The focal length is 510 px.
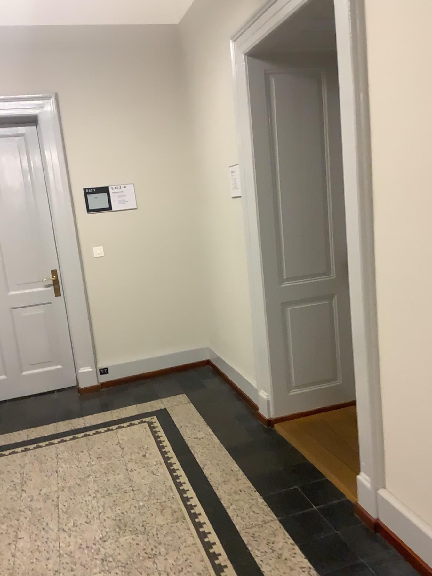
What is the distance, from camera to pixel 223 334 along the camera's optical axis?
4.21 metres

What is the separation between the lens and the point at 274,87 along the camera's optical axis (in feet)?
10.1

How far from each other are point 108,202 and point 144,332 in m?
1.19

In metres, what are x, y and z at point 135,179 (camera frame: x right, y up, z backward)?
(-0.70, 0.94, -4.40)

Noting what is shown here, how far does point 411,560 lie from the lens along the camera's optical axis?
2.02m

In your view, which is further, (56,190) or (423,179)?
(56,190)

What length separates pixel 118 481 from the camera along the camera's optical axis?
114 inches

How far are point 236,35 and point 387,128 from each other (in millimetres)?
1607

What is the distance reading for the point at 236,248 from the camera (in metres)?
3.61

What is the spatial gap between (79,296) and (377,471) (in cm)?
292

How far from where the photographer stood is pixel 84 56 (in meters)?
4.14

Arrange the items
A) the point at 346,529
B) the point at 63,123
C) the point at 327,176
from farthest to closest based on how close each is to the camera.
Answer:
the point at 63,123 → the point at 327,176 → the point at 346,529

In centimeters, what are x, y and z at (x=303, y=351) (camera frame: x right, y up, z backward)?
(58, -42, -340)

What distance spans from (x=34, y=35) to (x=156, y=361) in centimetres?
288

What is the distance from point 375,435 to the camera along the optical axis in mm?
2207

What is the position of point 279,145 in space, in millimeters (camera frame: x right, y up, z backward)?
(392, 885, -3159)

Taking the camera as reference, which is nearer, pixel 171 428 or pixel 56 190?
pixel 171 428

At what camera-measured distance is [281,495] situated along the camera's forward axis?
260 cm

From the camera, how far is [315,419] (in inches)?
133

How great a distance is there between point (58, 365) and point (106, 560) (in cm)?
253

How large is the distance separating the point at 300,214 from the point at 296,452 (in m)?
1.46

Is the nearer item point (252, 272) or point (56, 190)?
point (252, 272)

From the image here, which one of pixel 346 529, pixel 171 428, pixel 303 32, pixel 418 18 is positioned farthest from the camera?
pixel 171 428
